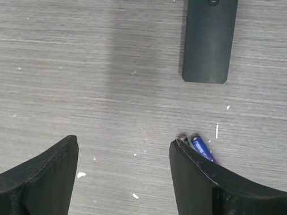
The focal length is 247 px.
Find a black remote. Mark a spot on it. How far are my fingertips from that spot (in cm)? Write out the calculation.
Where the fingertips would meet: at (122, 142), depth: about 14.9 cm
Black remote: at (211, 28), depth: about 20.1 cm
Ahead = object depth - fingertip depth = 20.1 - 14.9 = 5.2 cm
Right of the fingertips: about 7.1 cm
Down from the fingertips: about -8.7 cm
Straight-line distance = sqrt(ahead^2 + right^2 + down^2) = sqrt(5.2^2 + 7.1^2 + (-8.7)^2) = 12.4 cm
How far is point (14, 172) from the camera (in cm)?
8.9
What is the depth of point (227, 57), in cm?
20.5
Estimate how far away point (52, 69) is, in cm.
24.4
